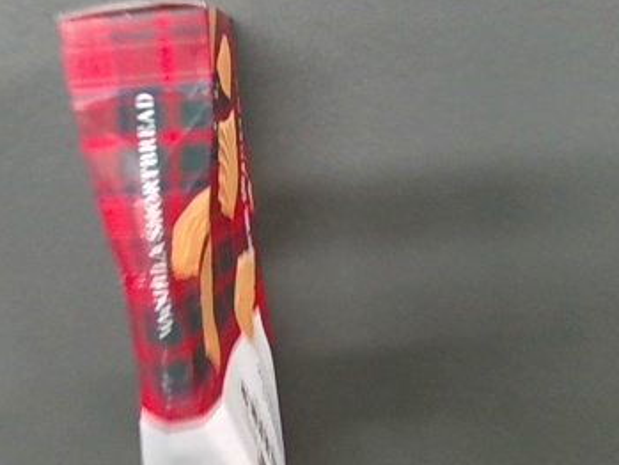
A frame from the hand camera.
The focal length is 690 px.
1. At what distance from the camera does the spot at pixel (456, 425) appear? [inches] Leave out the unit.
12.8
2. the depth at the spot at pixel (254, 432)? [inches] Leave out the unit.
9.1
3. Tell me the distance from the camera to the spot at pixel (103, 315). [inches] Leave out the unit.
11.7
4. Estimate depth: the spot at pixel (497, 11). [inches] Leave out the unit.
11.2
5. Straight-line distance, the spot at pixel (135, 403) to the spot at pixel (579, 125)? [inches] Leave out the unit.
8.8
6. Measure the straight-line distance from the spot at pixel (25, 107) to the spot at pixel (103, 315). [inches] Leave out the unit.
3.7
